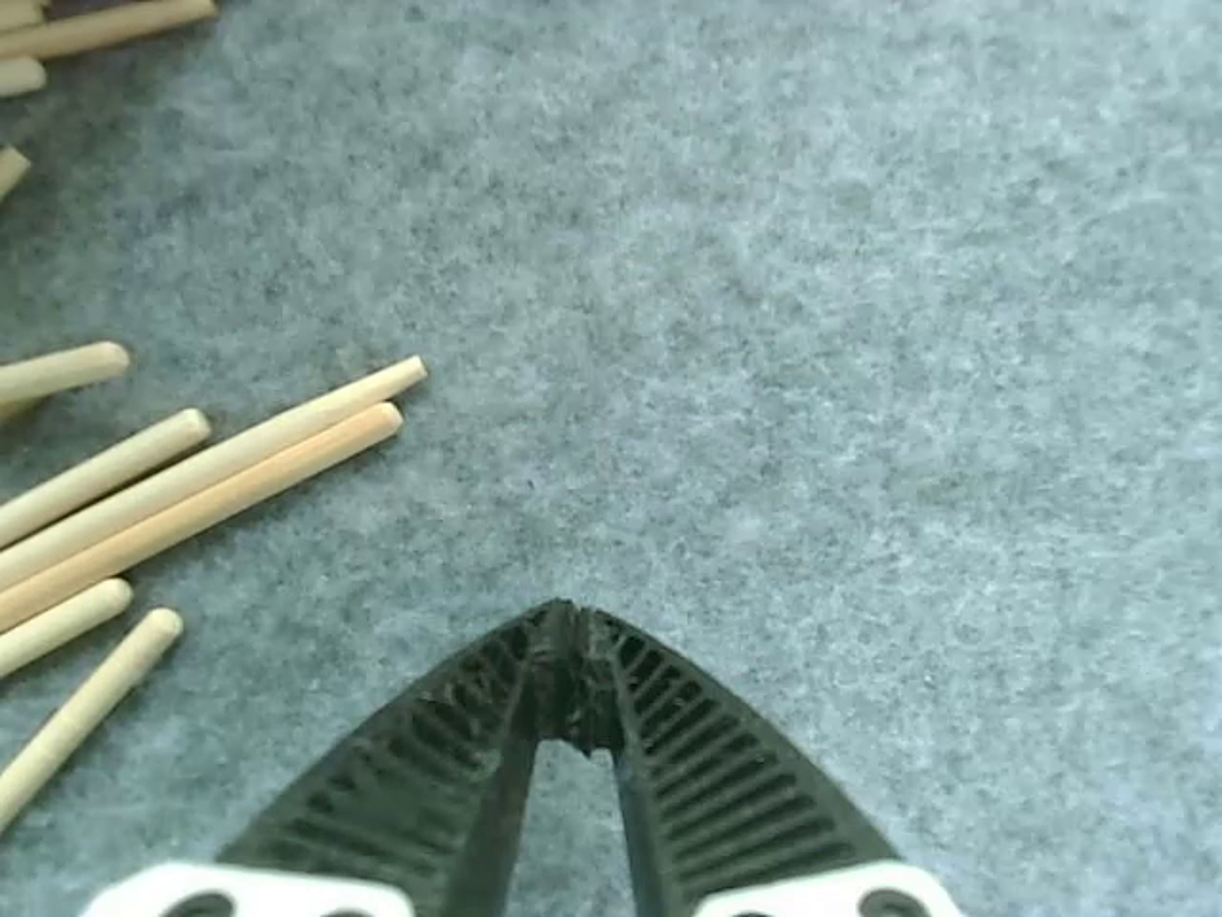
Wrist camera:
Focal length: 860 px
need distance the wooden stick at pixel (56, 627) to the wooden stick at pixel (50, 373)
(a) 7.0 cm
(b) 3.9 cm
b
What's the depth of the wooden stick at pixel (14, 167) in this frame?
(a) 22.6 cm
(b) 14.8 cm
b
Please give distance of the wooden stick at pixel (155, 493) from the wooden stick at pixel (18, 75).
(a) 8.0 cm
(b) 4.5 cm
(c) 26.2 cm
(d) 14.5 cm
a
